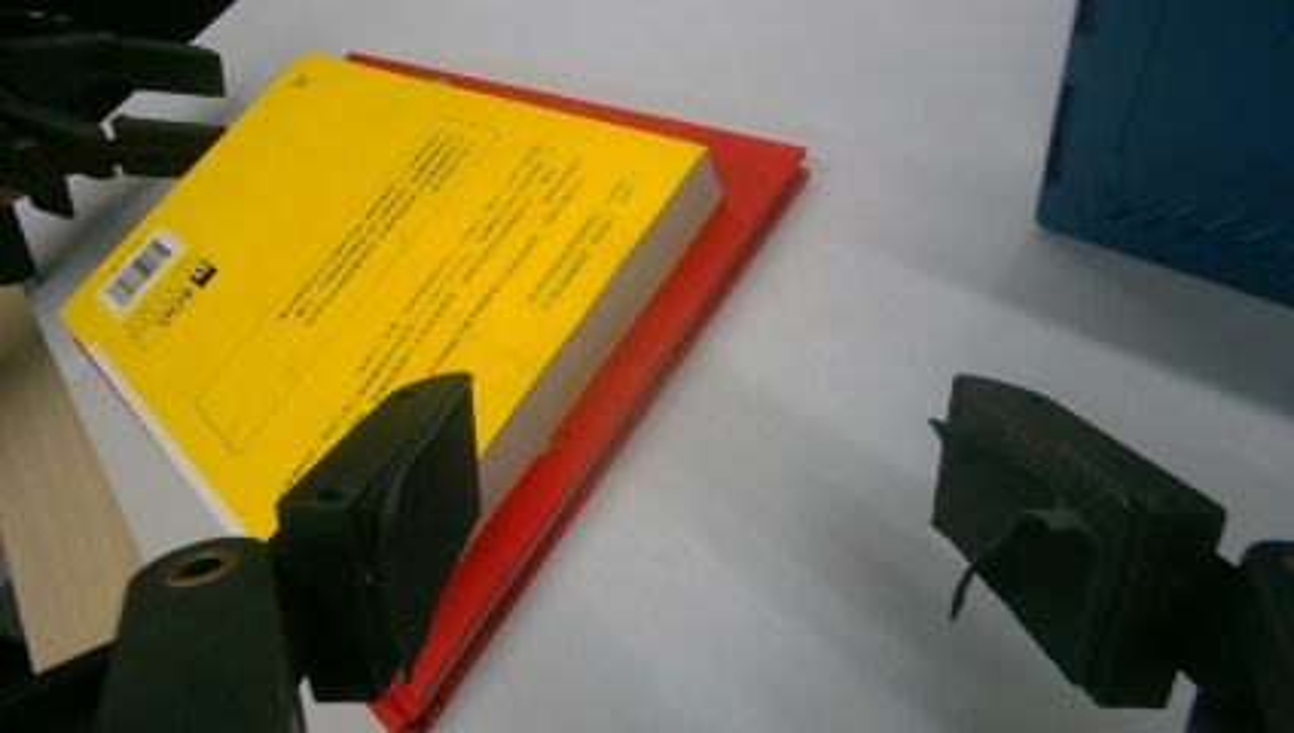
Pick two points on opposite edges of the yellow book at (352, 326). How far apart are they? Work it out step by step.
Real size ~ 14.5 cm
Opposite edges: (199, 492), (552, 112)
Apparent size = sqrt((552 - 199)**2 + (492 - 112)**2) = 519 px
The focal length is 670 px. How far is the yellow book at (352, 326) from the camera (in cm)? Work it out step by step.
Distance from the camera = focal length * real size / apparent size = 670 * 14.5 / 519 = 18.7 cm
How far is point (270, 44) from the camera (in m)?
0.385
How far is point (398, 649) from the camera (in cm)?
7.0
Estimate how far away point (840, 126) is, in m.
0.193
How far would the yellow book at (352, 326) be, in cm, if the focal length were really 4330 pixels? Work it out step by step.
Distance from the camera = focal length * real size / apparent size = 4330 * 14.5 / 519 = 121.0 cm
